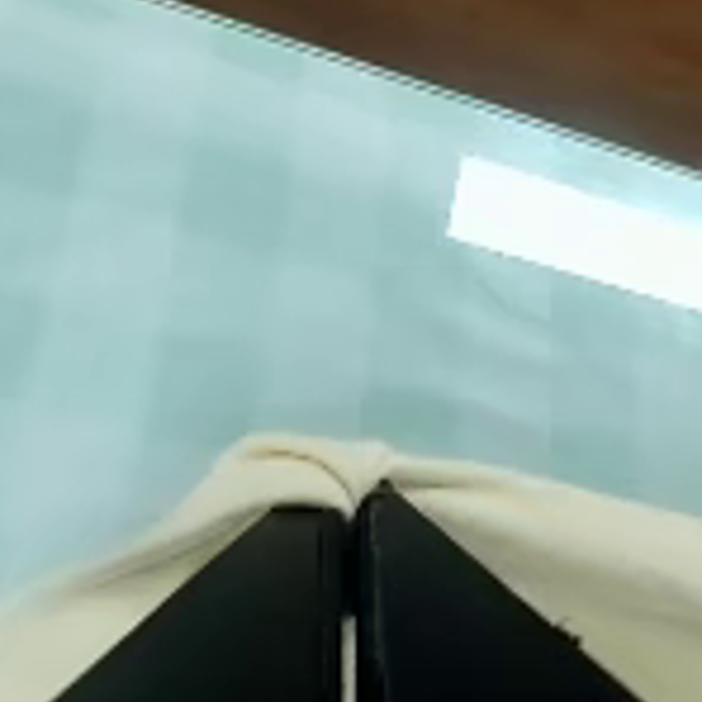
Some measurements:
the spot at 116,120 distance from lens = 17 inches
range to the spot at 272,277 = 17 inches
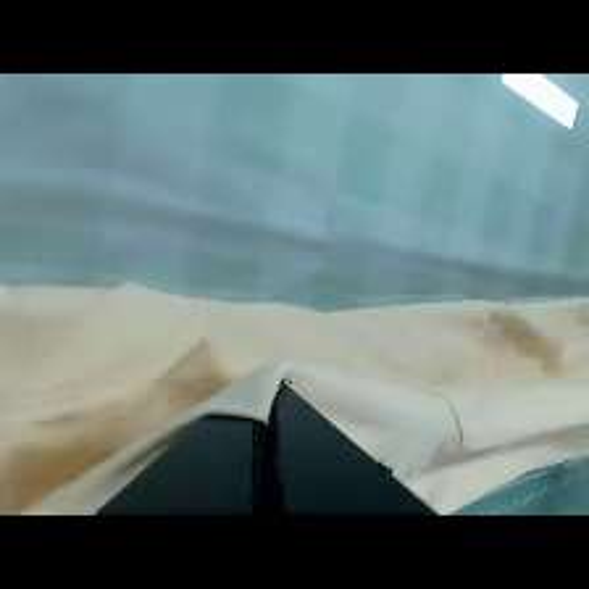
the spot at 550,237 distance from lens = 19 inches
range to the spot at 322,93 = 11 inches
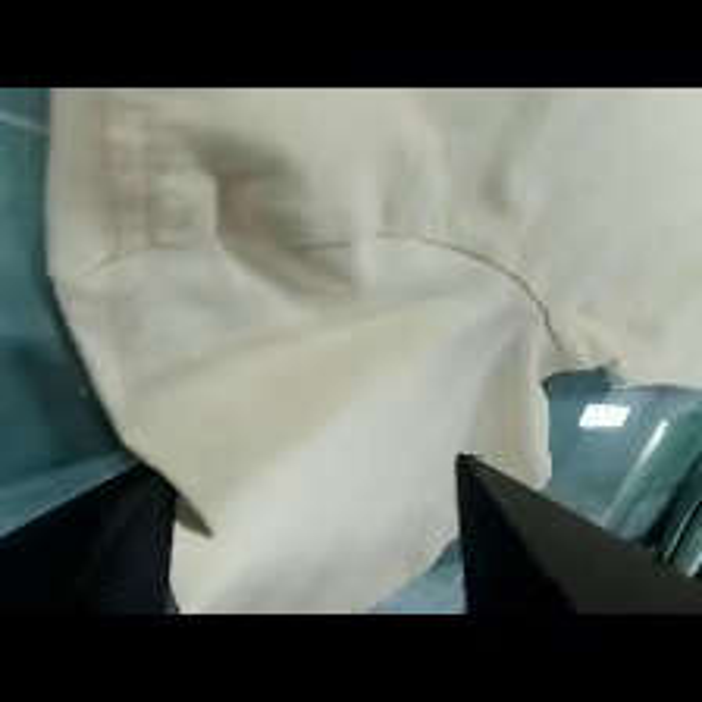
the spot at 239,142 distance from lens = 6 inches
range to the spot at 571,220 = 10 inches
